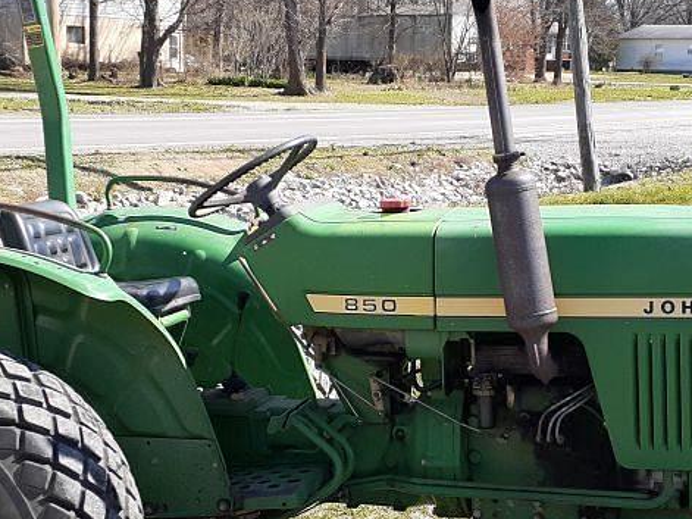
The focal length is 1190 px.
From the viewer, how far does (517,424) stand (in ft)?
10.2

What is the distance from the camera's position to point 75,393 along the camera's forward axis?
300 cm

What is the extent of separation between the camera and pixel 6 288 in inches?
125

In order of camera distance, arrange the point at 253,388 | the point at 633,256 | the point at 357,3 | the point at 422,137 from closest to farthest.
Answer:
1. the point at 633,256
2. the point at 253,388
3. the point at 422,137
4. the point at 357,3

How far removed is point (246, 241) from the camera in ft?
10.1

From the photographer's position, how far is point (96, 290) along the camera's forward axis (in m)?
2.98

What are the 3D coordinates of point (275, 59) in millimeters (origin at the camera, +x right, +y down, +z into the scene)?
(-2485, -7028, 42154)

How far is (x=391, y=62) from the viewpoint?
1807 inches

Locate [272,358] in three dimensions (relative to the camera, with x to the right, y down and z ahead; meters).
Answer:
(-0.23, 0.31, 3.67)

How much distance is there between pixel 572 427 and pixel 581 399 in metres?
0.17

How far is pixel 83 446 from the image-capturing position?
2784mm

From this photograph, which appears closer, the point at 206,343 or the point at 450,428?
the point at 450,428

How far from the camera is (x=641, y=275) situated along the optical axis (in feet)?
9.18

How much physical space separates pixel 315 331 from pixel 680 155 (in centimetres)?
1633

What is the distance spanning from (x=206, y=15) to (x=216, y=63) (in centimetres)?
363

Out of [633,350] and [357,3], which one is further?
[357,3]

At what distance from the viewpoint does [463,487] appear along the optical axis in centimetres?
311

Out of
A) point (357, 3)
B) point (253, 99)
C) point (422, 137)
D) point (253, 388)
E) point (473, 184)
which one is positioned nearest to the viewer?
point (253, 388)

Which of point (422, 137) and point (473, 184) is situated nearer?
point (473, 184)

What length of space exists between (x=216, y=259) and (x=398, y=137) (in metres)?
14.6

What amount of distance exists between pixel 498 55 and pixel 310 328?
3.07ft

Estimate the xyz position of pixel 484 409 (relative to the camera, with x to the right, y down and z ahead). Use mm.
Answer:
(359, 390, 3071)

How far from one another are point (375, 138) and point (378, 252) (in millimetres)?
14983
